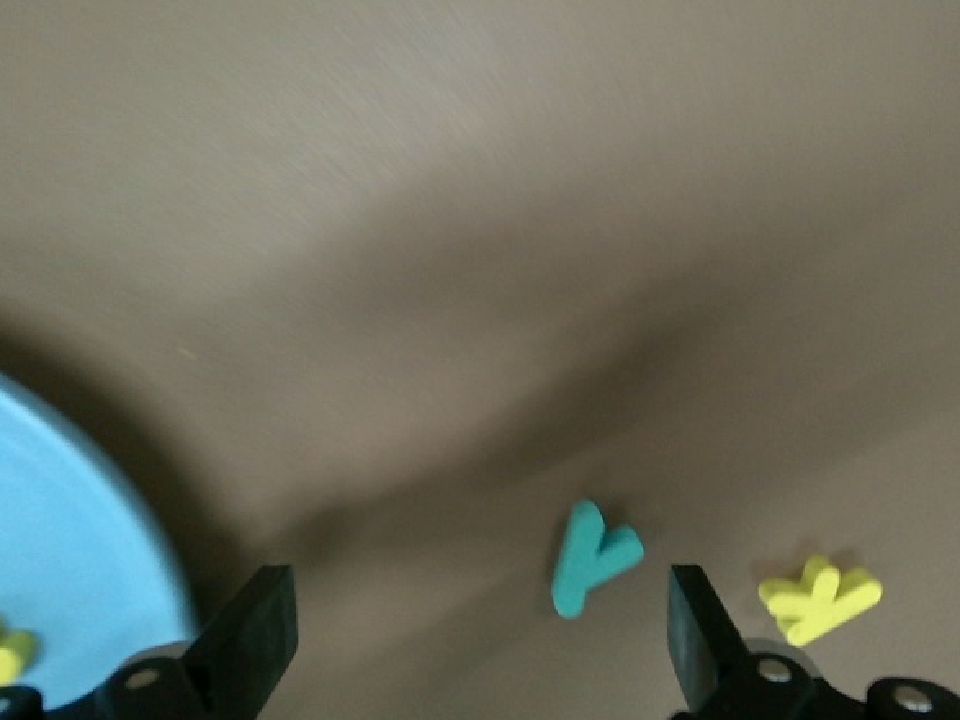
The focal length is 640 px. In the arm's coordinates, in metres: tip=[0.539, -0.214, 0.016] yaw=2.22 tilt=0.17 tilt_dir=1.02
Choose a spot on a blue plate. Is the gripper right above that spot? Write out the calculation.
Blue plate: pixel (87, 576)
Spot straight below the gripper: (483, 524)
Gap right in the picture ≈ -0.110 m
Gap up in the picture ≈ -0.004 m
Picture right, in the arm's axes = (cos(yaw), sin(yaw)) = (cos(2.22), sin(2.22)) = (-0.605, 0.797)
Picture up, in the arm's axes = (-sin(yaw), cos(yaw)) = (-0.797, -0.605)
Move = gap right × picture right + gap up × picture up = -0.110 × (-0.605, 0.797) + (-0.004) × (-0.797, -0.605) = (0.070, -0.085) m
Goal = tip + move = (0.539, -0.214) + (0.070, -0.085) = (0.609, -0.299) m
Distance to move = √(0.070² + (-0.085)²) = 0.110 m
Lined up (within 0.02 m)? 0.110 ≥ 0.02, so no
